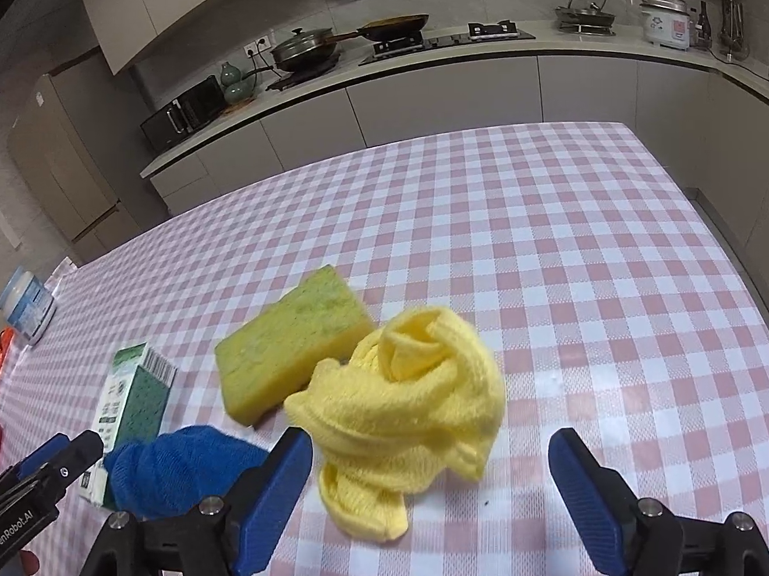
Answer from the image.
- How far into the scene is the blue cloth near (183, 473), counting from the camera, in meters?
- 0.139 meters
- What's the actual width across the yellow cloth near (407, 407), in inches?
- 2.6 inches
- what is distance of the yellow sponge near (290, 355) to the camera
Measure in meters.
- 0.188 meters
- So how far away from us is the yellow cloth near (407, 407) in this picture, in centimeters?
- 11.1 centimeters
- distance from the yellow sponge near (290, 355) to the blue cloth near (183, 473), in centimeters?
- 8.9 centimeters
